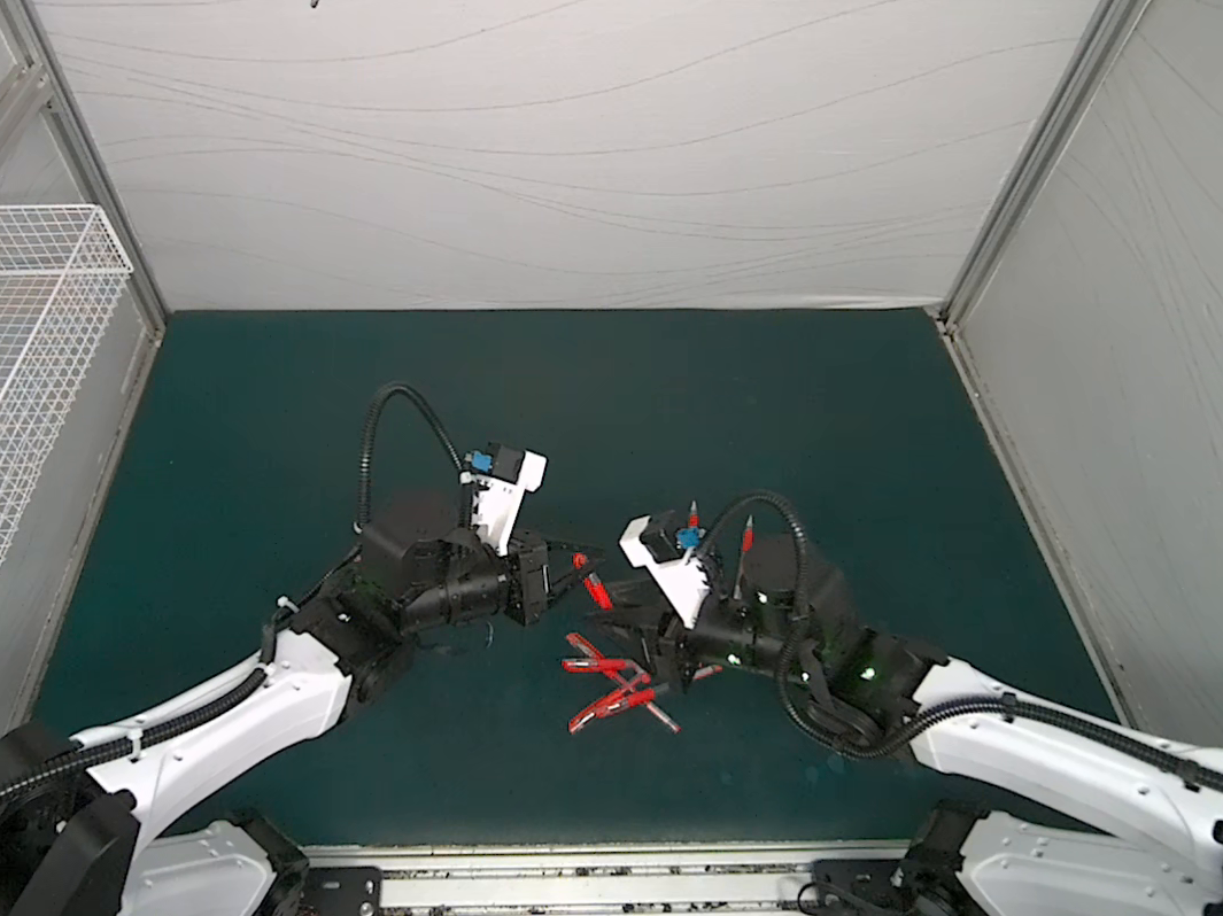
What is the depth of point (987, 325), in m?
1.229
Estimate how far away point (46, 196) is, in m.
0.996
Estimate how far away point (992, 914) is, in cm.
63.4
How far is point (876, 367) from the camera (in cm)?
119.0
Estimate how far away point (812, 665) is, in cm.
62.0
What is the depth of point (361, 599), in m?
0.652
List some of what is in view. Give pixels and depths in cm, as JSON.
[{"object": "aluminium base rail", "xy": [466, 914], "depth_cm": 76.3}]
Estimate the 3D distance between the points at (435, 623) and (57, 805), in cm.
28.9
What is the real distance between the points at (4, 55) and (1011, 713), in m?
1.122
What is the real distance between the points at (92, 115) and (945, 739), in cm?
107.9
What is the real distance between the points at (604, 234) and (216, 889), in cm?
88.7
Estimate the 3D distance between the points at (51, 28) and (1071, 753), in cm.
113.9
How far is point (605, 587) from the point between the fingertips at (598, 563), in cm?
2.3
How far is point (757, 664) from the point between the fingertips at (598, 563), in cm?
16.4
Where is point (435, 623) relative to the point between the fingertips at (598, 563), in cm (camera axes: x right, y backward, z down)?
-13.9, 8.4, 3.2
